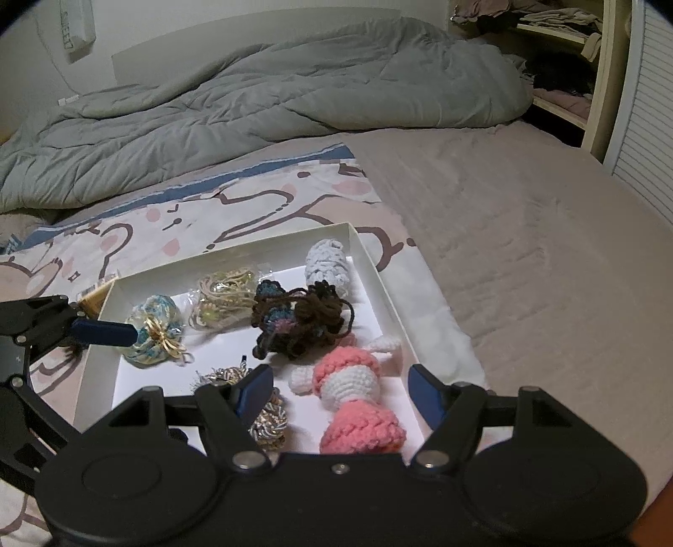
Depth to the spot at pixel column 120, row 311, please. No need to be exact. 13 inches
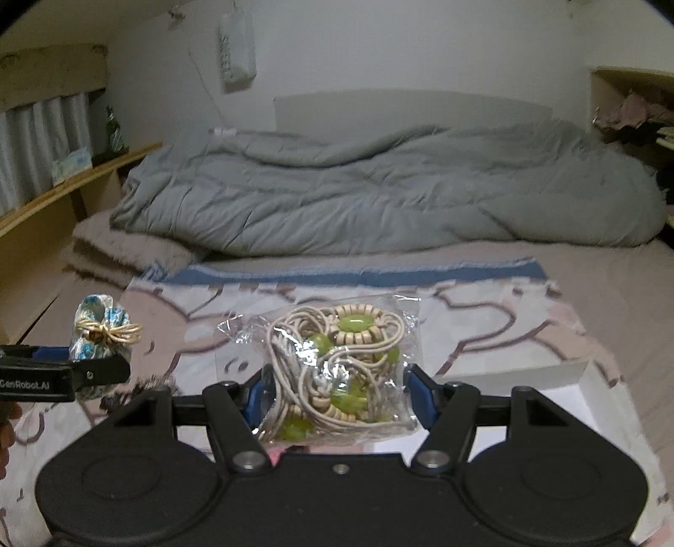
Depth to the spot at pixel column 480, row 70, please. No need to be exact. 36 inches
